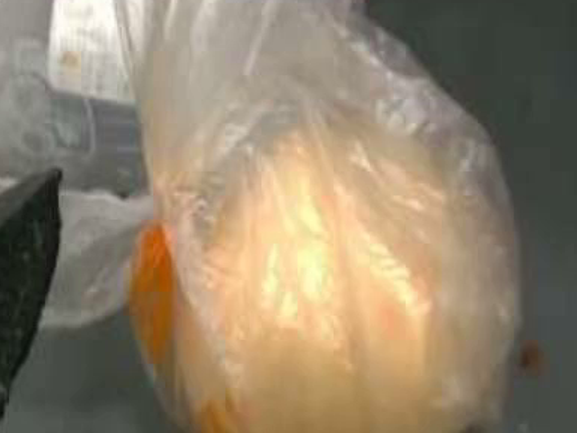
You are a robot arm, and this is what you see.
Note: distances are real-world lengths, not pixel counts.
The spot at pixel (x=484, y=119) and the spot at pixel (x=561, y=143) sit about 2.9 cm from each other.
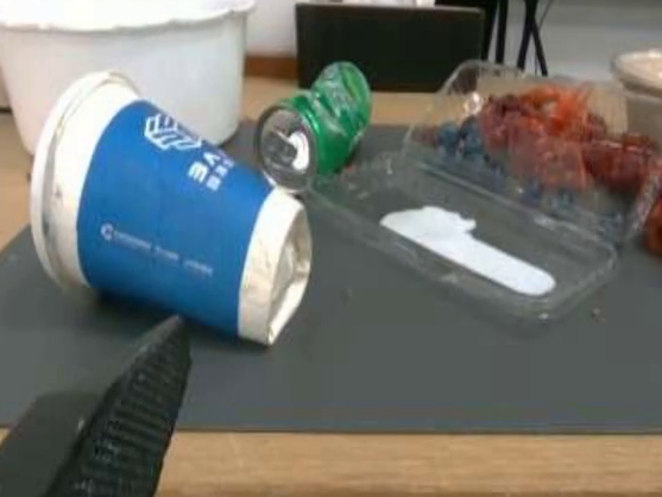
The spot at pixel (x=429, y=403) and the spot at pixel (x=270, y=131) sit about 22.9 cm from each other.
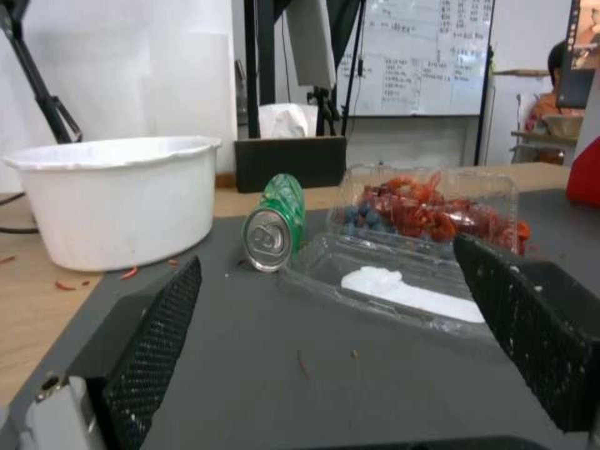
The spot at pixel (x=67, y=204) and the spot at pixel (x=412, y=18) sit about 278.3 cm from each other.
